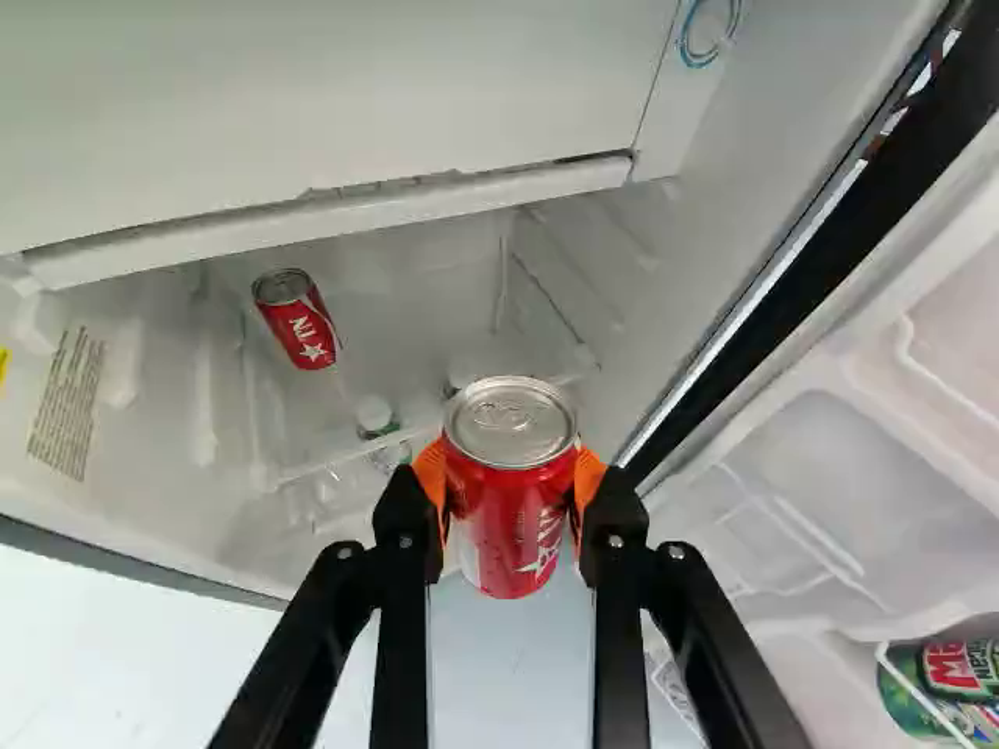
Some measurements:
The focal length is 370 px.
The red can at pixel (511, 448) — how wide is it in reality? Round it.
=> My estimate is 2 inches.
